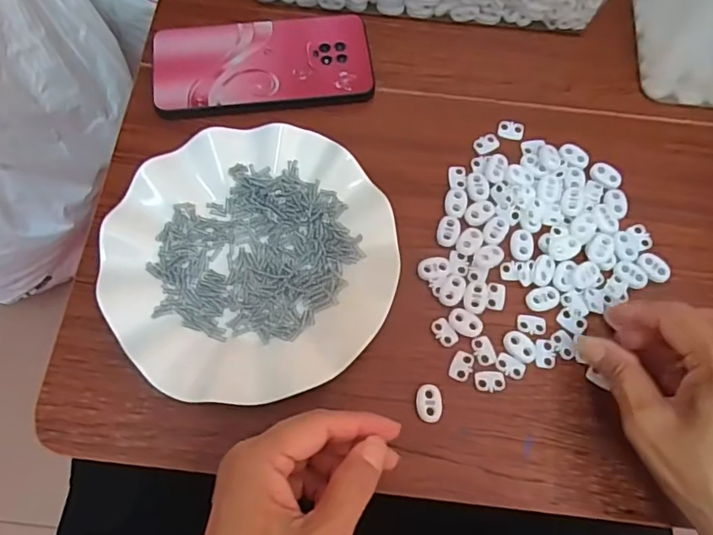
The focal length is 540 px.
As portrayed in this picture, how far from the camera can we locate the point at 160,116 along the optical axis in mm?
399

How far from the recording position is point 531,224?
1.241 ft

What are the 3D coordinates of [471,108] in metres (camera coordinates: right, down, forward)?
(0.089, -0.123, 0.420)

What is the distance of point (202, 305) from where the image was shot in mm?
347

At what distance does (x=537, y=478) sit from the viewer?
32.8 centimetres

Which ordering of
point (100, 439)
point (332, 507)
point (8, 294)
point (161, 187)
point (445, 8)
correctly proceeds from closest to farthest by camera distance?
point (332, 507) → point (100, 439) → point (161, 187) → point (445, 8) → point (8, 294)

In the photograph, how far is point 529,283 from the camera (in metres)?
0.365

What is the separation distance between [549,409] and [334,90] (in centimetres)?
26.9

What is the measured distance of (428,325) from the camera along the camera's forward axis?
35.3cm

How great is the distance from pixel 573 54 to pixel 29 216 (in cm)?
60.9

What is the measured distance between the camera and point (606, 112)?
16.46 inches

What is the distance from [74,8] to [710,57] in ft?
2.112

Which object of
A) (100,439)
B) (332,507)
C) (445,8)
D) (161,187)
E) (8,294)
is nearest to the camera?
(332,507)

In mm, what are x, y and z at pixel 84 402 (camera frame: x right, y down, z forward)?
(-168, 83, 329)

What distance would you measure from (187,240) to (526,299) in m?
0.231

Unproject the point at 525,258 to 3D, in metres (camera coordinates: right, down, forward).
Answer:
(0.115, -0.006, 0.370)

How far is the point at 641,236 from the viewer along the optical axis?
1.246ft

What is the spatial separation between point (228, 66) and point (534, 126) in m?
0.236

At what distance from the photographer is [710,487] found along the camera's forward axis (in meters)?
0.255

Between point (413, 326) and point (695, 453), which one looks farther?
point (413, 326)

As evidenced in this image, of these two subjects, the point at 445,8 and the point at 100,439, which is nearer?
the point at 100,439

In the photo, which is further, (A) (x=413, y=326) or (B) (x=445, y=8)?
(B) (x=445, y=8)

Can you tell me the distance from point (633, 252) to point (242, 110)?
0.296m
